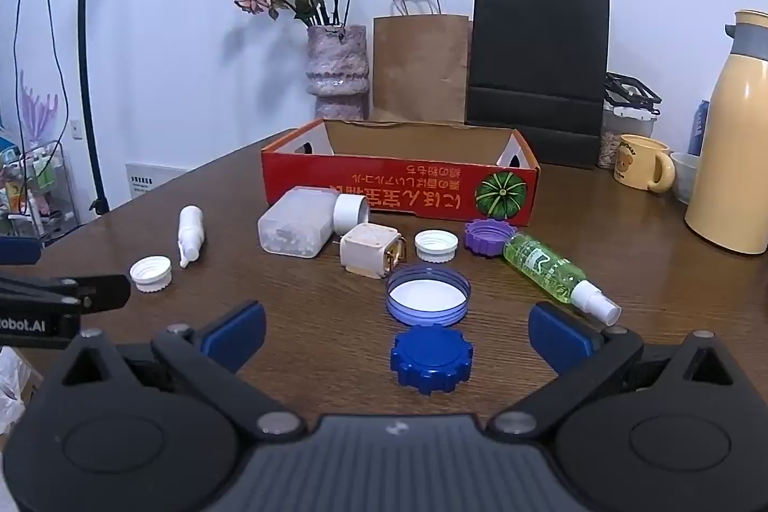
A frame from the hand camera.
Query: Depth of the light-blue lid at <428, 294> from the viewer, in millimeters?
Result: About 327 millimeters
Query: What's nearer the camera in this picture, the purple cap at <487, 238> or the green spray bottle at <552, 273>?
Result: The green spray bottle
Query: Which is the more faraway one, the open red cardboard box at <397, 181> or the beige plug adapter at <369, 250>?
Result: The open red cardboard box
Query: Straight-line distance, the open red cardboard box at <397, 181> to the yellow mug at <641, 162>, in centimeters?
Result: About 43.6 centimeters
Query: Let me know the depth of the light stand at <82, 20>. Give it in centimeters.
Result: About 66.0 centimeters
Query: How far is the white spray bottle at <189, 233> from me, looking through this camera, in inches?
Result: About 14.6 inches
